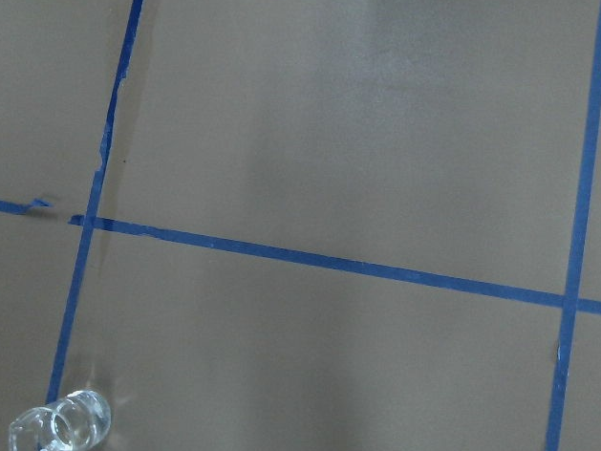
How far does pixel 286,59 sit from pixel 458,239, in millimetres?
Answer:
210 mm.
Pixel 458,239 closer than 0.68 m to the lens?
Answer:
Yes.
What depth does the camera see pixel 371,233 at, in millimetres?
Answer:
363 mm.
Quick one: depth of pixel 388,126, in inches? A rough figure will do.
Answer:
15 in.
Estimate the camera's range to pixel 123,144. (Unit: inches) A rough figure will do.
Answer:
15 in.
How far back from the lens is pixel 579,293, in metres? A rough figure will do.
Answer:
0.34 m.
